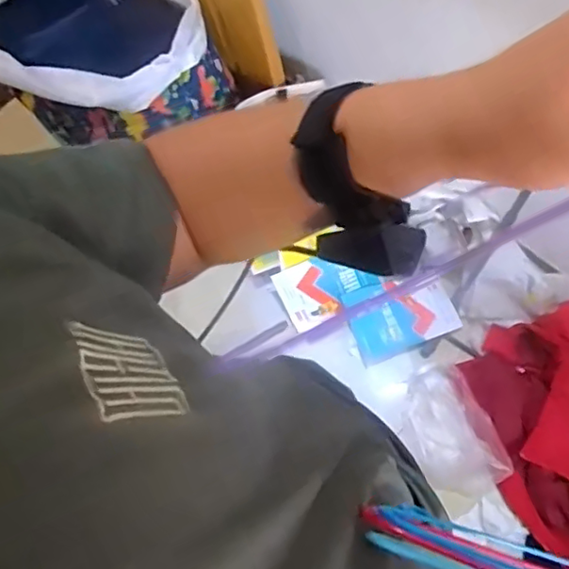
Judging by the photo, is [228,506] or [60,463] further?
[228,506]

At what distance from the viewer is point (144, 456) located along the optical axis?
23.7 centimetres

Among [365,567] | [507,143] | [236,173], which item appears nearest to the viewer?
[507,143]

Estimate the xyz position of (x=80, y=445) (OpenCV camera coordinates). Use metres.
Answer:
(-0.070, 0.057, 0.223)

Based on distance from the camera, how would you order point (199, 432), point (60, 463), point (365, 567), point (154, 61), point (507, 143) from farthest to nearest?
1. point (154, 61)
2. point (365, 567)
3. point (199, 432)
4. point (507, 143)
5. point (60, 463)

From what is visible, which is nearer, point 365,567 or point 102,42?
point 365,567

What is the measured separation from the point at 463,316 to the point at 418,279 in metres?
0.150

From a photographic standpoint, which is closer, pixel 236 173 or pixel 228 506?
pixel 228 506

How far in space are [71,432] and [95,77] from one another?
4.225 ft

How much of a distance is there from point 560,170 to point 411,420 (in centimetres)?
129.5

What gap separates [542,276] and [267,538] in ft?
4.371

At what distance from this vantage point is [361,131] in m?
0.313

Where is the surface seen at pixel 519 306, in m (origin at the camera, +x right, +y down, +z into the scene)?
(0.607, 0.057, 1.463)

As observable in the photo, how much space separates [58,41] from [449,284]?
106.3cm

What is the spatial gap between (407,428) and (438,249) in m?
0.464

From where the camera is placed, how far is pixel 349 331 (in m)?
1.542

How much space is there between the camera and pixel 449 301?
4.997ft

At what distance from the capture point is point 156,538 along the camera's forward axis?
21.8 centimetres

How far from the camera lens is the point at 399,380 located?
1.490 meters

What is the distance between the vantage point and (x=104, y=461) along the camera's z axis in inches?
8.81

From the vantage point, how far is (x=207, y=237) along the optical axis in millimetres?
425

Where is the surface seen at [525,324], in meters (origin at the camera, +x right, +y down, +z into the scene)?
(0.622, 0.104, 1.463)

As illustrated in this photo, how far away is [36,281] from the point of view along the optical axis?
0.268 m
